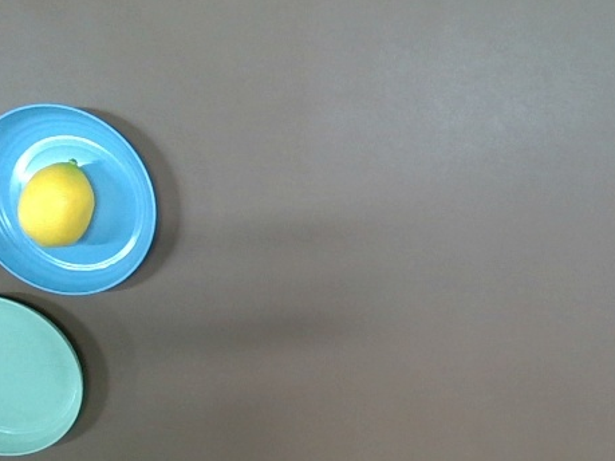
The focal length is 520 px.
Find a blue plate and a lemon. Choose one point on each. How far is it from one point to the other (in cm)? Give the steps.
Blue plate: at (34, 137), depth ≈ 53.7 cm
Lemon: at (58, 199), depth ≈ 49.5 cm
Difference in the image plane ≈ 8.9 cm
Depth difference = 53.7 − 49.5 = 4.2 cm
Distance = √(difference in the image plane² + depth difference²) = √(8.9² + 4.2²) = 9.8 cm
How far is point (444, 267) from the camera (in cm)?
57.5
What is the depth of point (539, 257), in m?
0.57
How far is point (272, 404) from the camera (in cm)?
61.3
